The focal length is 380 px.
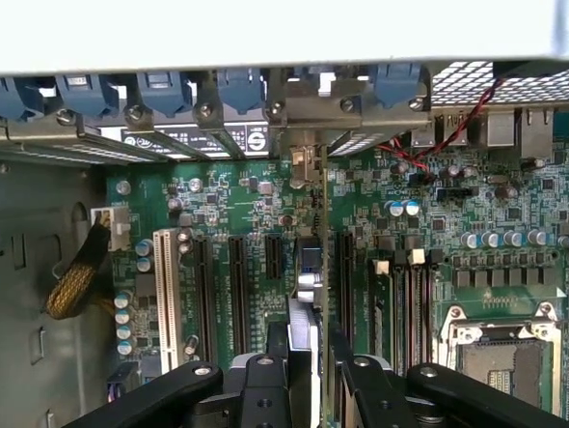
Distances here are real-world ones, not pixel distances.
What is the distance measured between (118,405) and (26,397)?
10.2cm

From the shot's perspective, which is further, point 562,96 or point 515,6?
point 562,96

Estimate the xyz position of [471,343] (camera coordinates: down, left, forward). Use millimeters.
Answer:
(78, -112, 229)

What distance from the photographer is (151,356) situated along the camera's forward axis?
220 millimetres

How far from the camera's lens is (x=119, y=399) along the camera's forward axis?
0.086m

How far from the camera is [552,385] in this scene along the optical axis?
23.5cm

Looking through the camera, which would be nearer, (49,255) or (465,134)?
(49,255)

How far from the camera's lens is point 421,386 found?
0.097 m

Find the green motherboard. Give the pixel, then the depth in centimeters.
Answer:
(431, 224), 22.6 centimeters

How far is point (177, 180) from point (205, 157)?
0.077 ft

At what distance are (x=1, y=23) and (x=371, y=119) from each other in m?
0.088

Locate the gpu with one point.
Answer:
(317, 301)

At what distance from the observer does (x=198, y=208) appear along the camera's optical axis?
0.220m

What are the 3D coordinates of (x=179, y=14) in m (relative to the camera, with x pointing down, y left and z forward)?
(-0.035, 0.018, 0.066)

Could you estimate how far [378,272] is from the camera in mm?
206

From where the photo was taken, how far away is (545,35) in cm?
7.0

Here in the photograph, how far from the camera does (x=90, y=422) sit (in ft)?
0.251

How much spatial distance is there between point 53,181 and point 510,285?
0.840 feet
